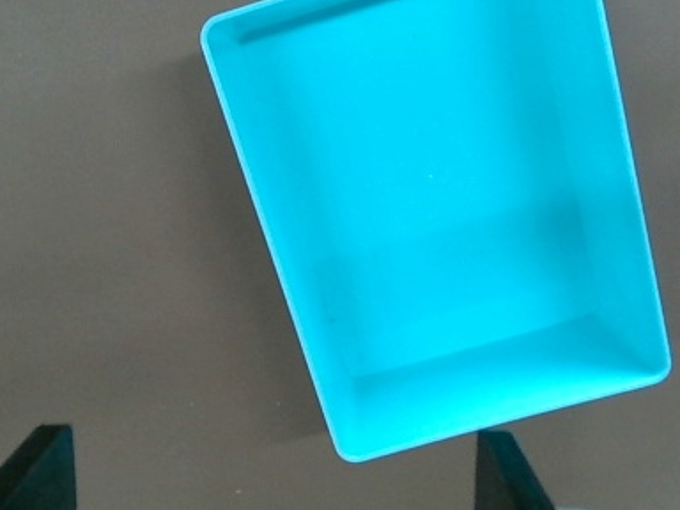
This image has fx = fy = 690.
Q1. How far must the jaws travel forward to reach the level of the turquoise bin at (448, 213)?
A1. 382 mm

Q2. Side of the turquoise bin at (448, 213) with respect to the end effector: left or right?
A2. Right

